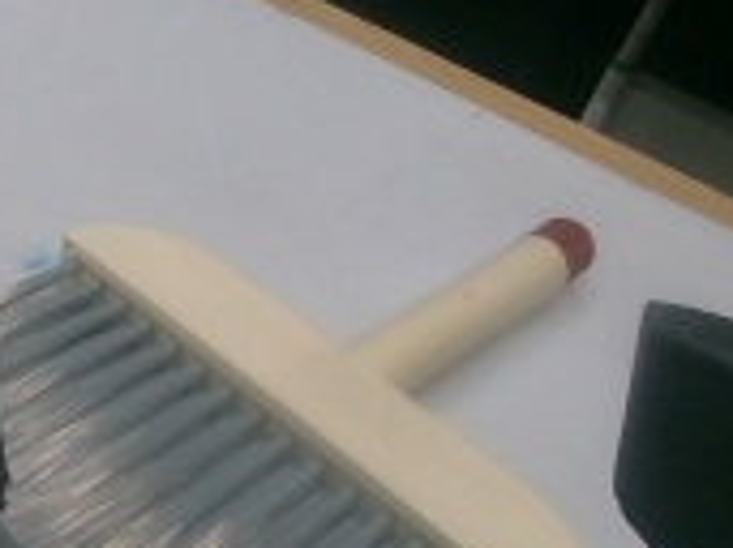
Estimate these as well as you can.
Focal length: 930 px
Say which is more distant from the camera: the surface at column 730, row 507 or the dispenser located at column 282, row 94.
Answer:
I can't see the dispenser here.
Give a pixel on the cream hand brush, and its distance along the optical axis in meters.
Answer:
column 340, row 443, 0.212 m
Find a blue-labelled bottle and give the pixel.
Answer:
I can't see the blue-labelled bottle here.
